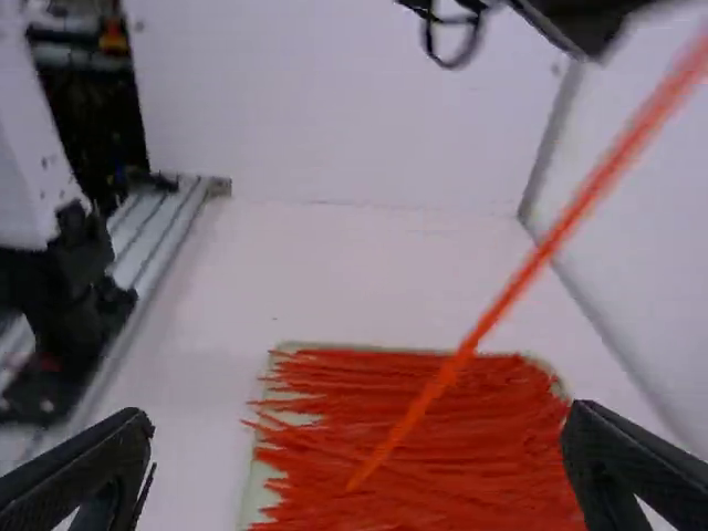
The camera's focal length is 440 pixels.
Tell me the distance from the camera to the surface at (149, 361). (in millimeters) Roughly is fine. Digits only.
Answer: 518
From the surface at (592, 451), how far is the surface at (251, 139) (millimeters)? Roughly is fine. Digits only.
Answer: 838
Let me know the depth of the surface at (195, 453). (in millimeters) Roughly is fine. Digits only.
Answer: 432
What is the distance between the camera and the surface at (434, 254) (millimeters)? Roughly is fine. Digits only.
Answer: 789
which one closer to camera, the surface at (251, 139) or the surface at (592, 451)?
Answer: surface at (592, 451)
From the camera, how far is the surface at (499, 388) (millimeters)? Roughly is fine. Digits only.
Answer: 534
Is the surface at (344, 300) nearer than 300 mm to the camera or not?
Answer: no
Could you tell me how far apart the surface at (344, 300) and the surface at (499, 388) really are (millimeters)? Roughly is fine. Digits only.
Answer: 249
